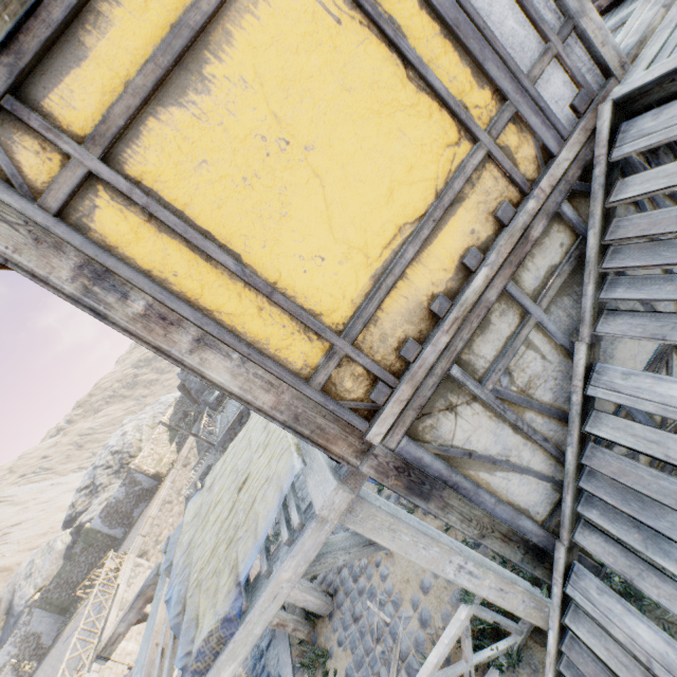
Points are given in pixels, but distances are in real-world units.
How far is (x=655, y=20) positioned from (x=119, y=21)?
383cm

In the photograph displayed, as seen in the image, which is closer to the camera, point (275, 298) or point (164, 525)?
point (275, 298)

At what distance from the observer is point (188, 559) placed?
12.6 feet

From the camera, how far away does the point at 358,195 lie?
2.24 meters

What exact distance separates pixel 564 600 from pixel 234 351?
360 cm

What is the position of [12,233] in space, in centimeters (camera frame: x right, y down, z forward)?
(-170, -55, 177)

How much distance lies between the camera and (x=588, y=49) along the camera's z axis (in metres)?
2.56

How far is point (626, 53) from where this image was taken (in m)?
2.65

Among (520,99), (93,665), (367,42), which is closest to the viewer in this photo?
(367,42)

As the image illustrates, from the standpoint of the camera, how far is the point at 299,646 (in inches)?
237

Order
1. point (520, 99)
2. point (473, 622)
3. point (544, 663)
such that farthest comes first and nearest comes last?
point (473, 622) > point (544, 663) > point (520, 99)

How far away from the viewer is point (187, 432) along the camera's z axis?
2139cm

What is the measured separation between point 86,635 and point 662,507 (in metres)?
29.3

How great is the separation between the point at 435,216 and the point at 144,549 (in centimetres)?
3056

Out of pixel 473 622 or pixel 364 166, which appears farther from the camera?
pixel 473 622

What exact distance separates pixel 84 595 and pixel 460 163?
3691 cm

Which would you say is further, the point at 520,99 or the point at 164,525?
the point at 164,525

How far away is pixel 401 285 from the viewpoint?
2412mm

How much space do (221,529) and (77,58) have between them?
12.8ft

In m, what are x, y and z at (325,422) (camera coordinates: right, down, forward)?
(-0.09, 0.59, 2.39)

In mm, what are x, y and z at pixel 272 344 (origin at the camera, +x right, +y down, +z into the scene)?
(-432, 38, 2213)

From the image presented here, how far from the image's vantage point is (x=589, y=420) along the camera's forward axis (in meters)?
2.78

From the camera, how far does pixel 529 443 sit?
9.49ft
